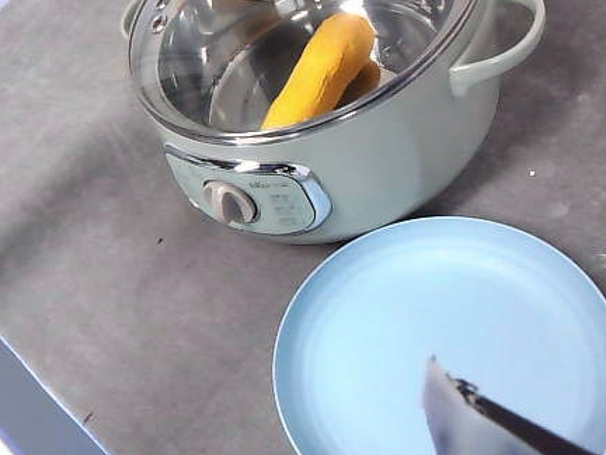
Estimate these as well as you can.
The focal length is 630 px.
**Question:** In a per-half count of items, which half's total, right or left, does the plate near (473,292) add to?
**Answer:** right

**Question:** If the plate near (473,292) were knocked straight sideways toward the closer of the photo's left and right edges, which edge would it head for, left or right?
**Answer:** right

